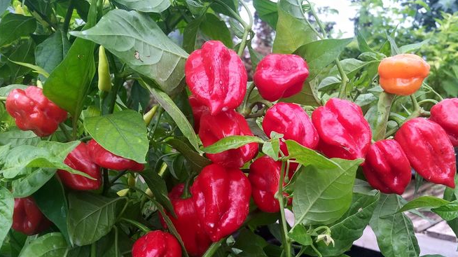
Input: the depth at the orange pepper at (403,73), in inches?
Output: Roughly 20.1in
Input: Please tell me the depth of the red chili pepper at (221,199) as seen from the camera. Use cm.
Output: Roughly 47.6cm
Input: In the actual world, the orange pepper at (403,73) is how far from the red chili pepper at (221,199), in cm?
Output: Roughly 16.0cm
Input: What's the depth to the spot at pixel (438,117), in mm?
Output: Roughly 531mm
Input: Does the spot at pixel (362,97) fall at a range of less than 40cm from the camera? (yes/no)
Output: No
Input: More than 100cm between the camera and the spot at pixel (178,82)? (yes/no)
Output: No
